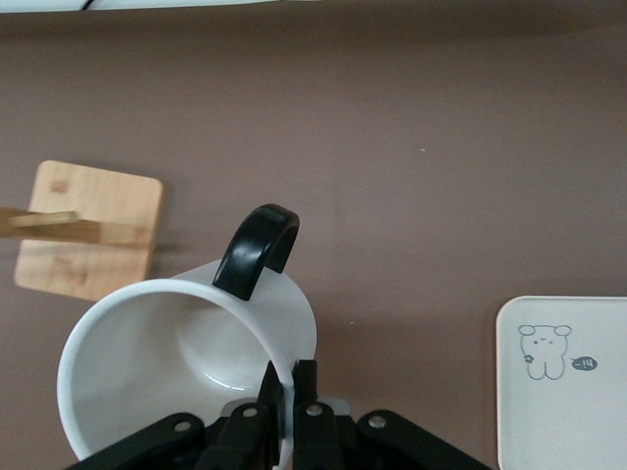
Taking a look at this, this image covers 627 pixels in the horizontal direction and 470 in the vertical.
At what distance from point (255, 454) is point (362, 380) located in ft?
1.225

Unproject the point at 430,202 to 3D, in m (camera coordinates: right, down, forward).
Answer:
(0.136, -0.045, 0.454)

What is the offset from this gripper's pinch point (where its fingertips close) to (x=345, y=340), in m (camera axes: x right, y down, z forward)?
(0.044, 0.057, 0.285)

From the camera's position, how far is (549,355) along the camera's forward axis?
43.5cm

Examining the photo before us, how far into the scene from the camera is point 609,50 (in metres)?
0.456

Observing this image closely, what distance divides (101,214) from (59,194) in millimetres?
61

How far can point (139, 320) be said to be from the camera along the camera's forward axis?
6.40 inches

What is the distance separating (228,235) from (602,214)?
0.446 m

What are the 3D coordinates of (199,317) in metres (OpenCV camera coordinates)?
(-0.060, 0.040, 0.193)

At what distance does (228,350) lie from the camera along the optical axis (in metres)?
0.196

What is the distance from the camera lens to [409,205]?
455mm

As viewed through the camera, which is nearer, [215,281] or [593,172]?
[215,281]

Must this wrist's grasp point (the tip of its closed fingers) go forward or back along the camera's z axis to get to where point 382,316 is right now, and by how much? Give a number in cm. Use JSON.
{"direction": "forward", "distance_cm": 28.5}

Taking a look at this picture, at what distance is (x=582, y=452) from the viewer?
16.81 inches

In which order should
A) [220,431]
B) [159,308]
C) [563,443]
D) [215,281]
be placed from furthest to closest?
[563,443]
[159,308]
[215,281]
[220,431]

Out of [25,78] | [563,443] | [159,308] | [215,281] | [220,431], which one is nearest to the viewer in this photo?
[220,431]

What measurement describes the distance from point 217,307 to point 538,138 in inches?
17.27

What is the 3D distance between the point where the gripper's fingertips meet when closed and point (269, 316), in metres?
0.037

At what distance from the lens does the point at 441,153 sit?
457 millimetres

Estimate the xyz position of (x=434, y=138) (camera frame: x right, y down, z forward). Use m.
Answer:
(0.143, -0.122, 0.458)

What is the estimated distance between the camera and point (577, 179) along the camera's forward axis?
0.448 m

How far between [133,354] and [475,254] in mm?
391

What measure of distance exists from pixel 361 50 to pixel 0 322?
563mm

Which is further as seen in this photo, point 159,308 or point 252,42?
point 252,42

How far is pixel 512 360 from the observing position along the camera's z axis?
43.7cm

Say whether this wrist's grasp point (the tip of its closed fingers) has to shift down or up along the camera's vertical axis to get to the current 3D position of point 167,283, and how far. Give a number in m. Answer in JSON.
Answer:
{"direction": "up", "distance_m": 0.047}

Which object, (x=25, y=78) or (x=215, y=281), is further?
(x=25, y=78)
